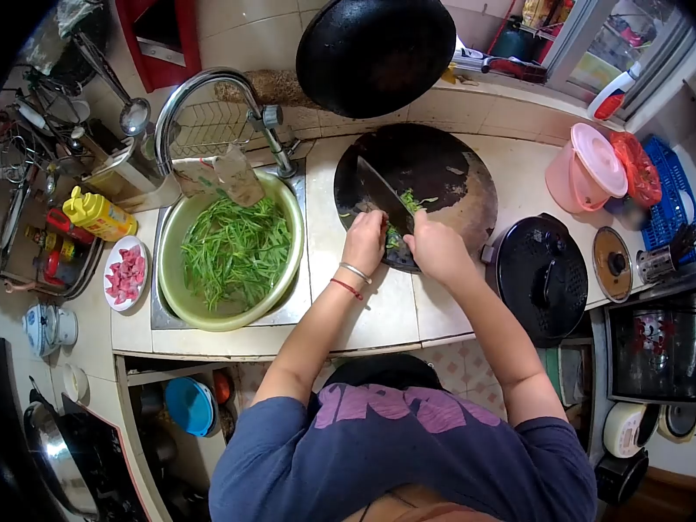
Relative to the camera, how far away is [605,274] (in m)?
0.468

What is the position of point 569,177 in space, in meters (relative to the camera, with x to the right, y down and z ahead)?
(0.504, -0.200, 0.433)

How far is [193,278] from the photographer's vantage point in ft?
1.894

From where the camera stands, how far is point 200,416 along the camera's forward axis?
89.9 cm

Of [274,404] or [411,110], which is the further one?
[411,110]

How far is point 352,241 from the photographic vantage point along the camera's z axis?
42.7 cm

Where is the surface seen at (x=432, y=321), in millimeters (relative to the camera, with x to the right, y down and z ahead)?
(160, 113, 479)

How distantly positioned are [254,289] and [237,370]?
3.150ft

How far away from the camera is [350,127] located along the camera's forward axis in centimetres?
57.0

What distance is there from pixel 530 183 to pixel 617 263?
37.3 centimetres

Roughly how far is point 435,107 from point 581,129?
368 mm

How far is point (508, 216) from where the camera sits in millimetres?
516

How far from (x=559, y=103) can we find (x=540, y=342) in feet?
1.972

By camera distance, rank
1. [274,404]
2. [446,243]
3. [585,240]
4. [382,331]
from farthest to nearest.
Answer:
[585,240] > [382,331] > [446,243] > [274,404]

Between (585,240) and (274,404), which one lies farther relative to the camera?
(585,240)

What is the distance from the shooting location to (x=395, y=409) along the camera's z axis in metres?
0.237

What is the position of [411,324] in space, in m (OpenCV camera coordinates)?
(0.119, 0.118, 0.478)

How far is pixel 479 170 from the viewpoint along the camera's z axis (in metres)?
0.511

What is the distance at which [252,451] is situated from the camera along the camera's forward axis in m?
0.194

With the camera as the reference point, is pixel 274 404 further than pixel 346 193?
No

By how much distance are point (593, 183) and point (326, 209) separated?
62.6 cm

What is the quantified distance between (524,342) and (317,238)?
16.12 inches

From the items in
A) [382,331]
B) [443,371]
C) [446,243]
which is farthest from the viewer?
[443,371]
